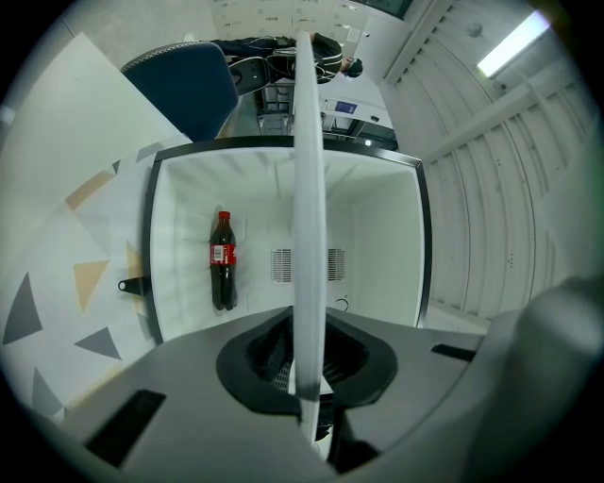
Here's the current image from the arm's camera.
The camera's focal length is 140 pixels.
[request] How far is it from the bottle at column 222, row 262 over to the shelf at column 308, row 189? No need to be exact.
[reply] 302 mm
[request] What's the depth of the small slatted vent at column 283, row 266 in this frame? No need to be exact.
[reply] 366 mm
[request] If I'm looking through this camera, how far away is the shelf at column 308, row 189? No need to be exact.
[reply] 67 mm
[request] Tell me the distance between the spot at column 411, row 310 and the small slatted vent at column 283, row 266. No need to be exact.
[reply] 294 mm
[request] So how far away from us is the spot at column 434, row 229 in this picture? No need to be exact.
[reply] 1443 mm
[request] Tell me the distance from the viewpoint to the bottle at column 222, row 262. No need to be exact.
[reply] 296 mm
